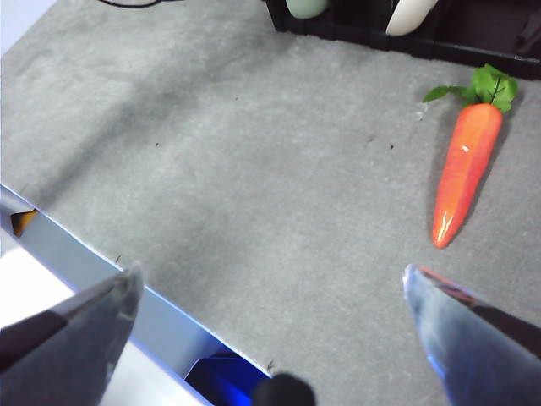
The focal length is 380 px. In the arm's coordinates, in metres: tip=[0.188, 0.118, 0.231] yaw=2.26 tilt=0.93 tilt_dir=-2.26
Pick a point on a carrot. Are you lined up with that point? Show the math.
Carrot: pixel (465, 169)
Going straight down, the gripper lands at: (342, 366)
Offset right in the image ≈ 0.125 m
Offset up in the image ≈ 0.153 m
Image right, in the arm's axes = (cos(yaw), sin(yaw)) = (cos(2.26), sin(2.26)) = (-0.636, 0.772)
Image up, in the arm's axes = (-sin(yaw), cos(yaw)) = (-0.772, -0.636)
Move = offset right · image right + offset up · image up = 0.125 · (-0.636, 0.772) + 0.153 · (-0.772, -0.636) = (-0.198, -0.001) m
Target = tip + move = (0.188, 0.118) + (-0.198, -0.001) = (-0.010, 0.117) m
Length of the move = √((-0.198)² + (-0.001)²) = 0.198 m
Lined up (within 0.02 m)? 0.198 ≥ 0.02, so no
